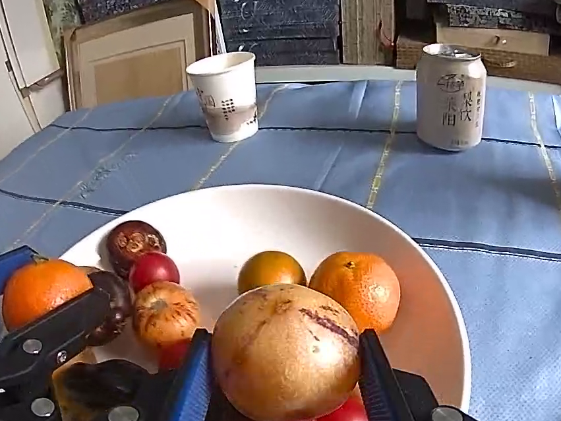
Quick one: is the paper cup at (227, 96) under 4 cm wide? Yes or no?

no

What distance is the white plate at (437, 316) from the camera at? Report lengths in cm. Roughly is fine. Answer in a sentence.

The camera sees the white plate at (437, 316) at a depth of 18 cm.

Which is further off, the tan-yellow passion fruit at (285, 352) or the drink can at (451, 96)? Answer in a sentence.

Between the tan-yellow passion fruit at (285, 352) and the drink can at (451, 96), the object deeper in the scene is the drink can.

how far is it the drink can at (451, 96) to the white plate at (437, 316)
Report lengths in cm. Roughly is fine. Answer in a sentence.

The white plate at (437, 316) lies at a distance from the drink can at (451, 96) of about 22 cm.

